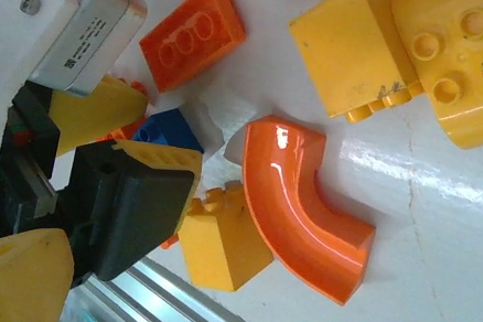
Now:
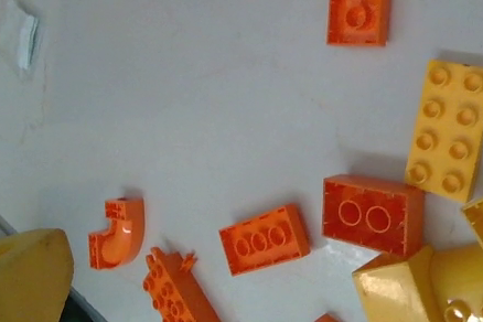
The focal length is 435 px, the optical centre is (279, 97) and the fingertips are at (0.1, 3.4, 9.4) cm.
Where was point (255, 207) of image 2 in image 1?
[177, 0]
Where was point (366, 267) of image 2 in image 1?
[307, 14]
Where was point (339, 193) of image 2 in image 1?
out of view
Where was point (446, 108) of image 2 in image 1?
out of view
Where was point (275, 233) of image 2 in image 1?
[201, 23]
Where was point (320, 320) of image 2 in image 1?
[263, 119]
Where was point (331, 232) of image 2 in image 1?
out of view
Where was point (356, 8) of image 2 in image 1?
out of view
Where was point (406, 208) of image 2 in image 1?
out of view
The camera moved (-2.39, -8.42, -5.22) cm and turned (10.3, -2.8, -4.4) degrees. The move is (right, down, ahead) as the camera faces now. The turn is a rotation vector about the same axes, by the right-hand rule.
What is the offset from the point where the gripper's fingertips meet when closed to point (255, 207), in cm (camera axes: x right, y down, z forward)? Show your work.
Match in image 1: (177, 0)
Lens distortion: small
With the camera's turn undone = (177, 0) rotated by (-10.3, 2.8, 4.4) degrees = (206, 74)
Shift in y = 74 - 207 = -133 px
Pixels from centre = 74 - 97 = -23 px
Depth = (focal length * move down - pixels from centre * move ahead) / shift = (435 * (-8.42) - (-23) * (-5.22)) / (-133) = (-3662.7 - 120.06) / (-133) = -3782.76 / (-133) = 28.4 cm
Right of the camera = (x - centre x) * depth / focal length = (255 - 279) * 28.4 / 435 = -1.6 cm
Down from the camera = (y - centre y) * depth / focal length = (207 - 97) * 28.4 / 435 = 7.2 cm
Offset = (right, down, depth) - fingertips = (-1.6, 7.2, 28.4) - (0.1, 3.4, 9.4) = (-1.7, 3.8, 19.0) cm
Would the fingertips close on that exact spot? no
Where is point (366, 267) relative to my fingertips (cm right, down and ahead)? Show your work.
Match in image 1: (307, 14)
Lens distortion: small
With the camera's turn undone = (307, 14) rotated by (-10.3, 2.8, 4.4) degrees = (331, 96)
Shift in y = 96 - 267 = -171 px
Pixels from centre = 96 - 97 = -1 px
Depth = (focal length * move down - pixels from centre * move ahead) / shift = (435 * (-8.42) - (-1) * (-5.22)) / (-171) = (-3662.7 - 5.22) / (-171) = -3667.92 / (-171) = 21.4 cm
Right of the camera = (x - centre x) * depth / focal length = (366 - 279) * 21.4 / 435 = 4.3 cm
Down from the camera = (y - centre y) * depth / focal length = (267 - 97) * 21.4 / 435 = 8.4 cm
Offset = (right, down, depth) - fingertips = (4.3, 8.4, 21.4) - (0.1, 3.4, 9.4) = (4.2, 5.0, 12.0) cm
Would the fingertips close on that exact spot? no
